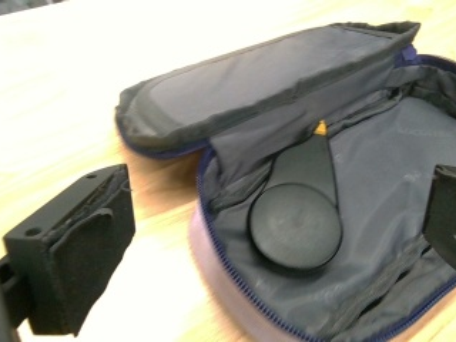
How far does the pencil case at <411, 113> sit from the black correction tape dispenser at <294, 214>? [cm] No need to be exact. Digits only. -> 14
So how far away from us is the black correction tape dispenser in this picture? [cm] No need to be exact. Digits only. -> 16
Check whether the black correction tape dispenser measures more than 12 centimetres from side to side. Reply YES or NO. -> NO
